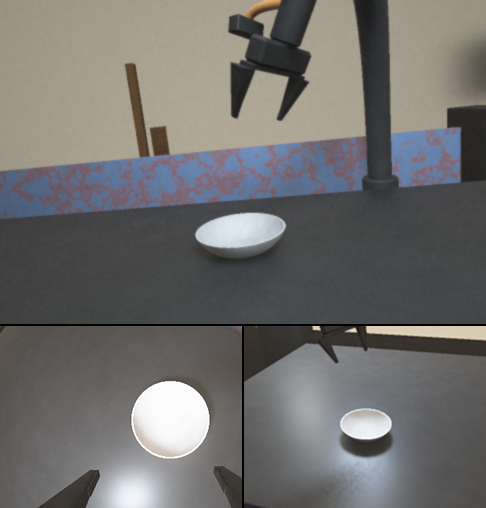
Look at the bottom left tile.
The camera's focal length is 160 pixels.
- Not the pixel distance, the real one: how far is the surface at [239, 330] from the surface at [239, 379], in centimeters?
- 40.0 centimeters
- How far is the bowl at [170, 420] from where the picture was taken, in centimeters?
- It's roughly 32.4 centimeters from the lens.
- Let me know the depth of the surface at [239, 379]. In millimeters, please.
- 285 millimeters or so.
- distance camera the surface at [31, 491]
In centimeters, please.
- It's roughly 44.7 centimeters from the lens.
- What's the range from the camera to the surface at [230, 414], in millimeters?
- Around 284 millimeters.
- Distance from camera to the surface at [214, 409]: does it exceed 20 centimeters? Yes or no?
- Yes
